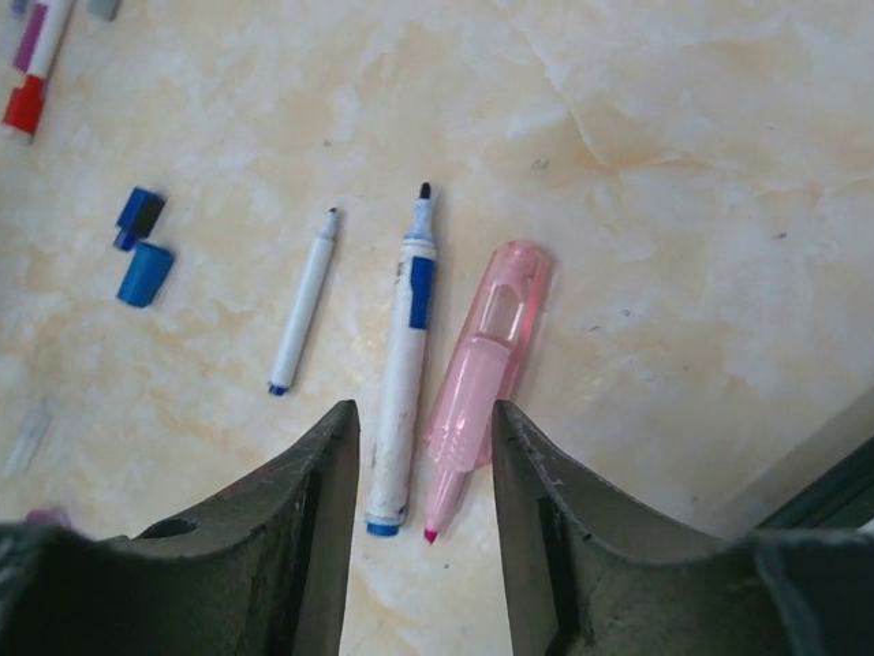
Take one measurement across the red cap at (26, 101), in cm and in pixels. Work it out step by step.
Physical span ≈ 3.2 cm
Edges: (17, 129), (35, 77)
Apparent span = √((35 − 17)² + (129 − 77)²) = 55 px
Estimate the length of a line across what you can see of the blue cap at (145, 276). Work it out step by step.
Physical span ≈ 3.2 cm
Edges: (134, 305), (157, 247)
Apparent span = √((157 − 134)² + (305 − 247)²) = 62 px
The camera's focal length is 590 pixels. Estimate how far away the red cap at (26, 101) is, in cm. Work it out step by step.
Distance from the camera = focal length × physical span ÷ apparent span = 590 × 3.2 ÷ 55 = 34.3 cm
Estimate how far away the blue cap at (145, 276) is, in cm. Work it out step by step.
Distance from the camera = focal length × physical span ÷ apparent span = 590 × 3.2 ÷ 62 = 30.5 cm
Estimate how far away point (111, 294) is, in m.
0.315
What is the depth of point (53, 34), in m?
0.345
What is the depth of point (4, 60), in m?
0.373
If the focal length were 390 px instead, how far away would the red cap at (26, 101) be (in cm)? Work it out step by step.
Distance from the camera = focal length × physical span ÷ apparent span = 390 × 3.2 ÷ 55 = 22.7 cm
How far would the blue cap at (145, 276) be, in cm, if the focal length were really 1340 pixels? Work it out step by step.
Distance from the camera = focal length × physical span ÷ apparent span = 1340 × 3.2 ÷ 62 = 69.2 cm
